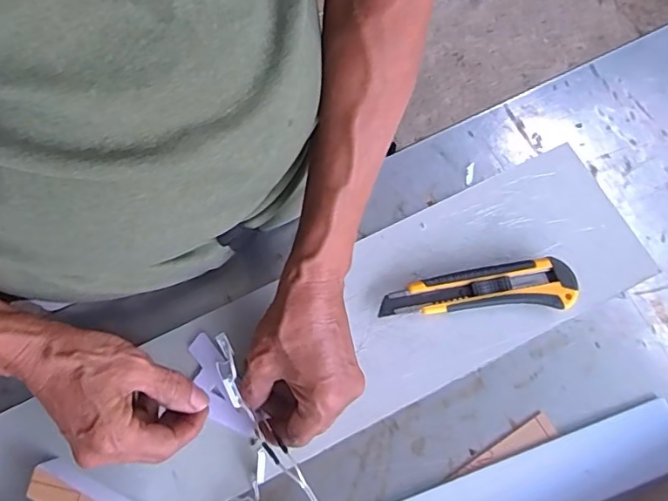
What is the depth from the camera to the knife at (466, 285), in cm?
44.3
